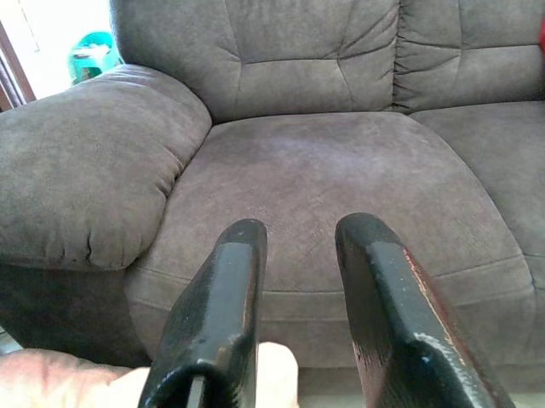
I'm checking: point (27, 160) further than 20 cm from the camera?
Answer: Yes
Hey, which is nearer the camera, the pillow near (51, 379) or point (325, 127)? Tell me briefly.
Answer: That would be the pillow near (51, 379).
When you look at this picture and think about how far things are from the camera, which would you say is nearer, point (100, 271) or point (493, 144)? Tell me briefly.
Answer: Point (100, 271) is nearer.
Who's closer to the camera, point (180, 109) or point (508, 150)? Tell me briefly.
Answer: Point (508, 150).
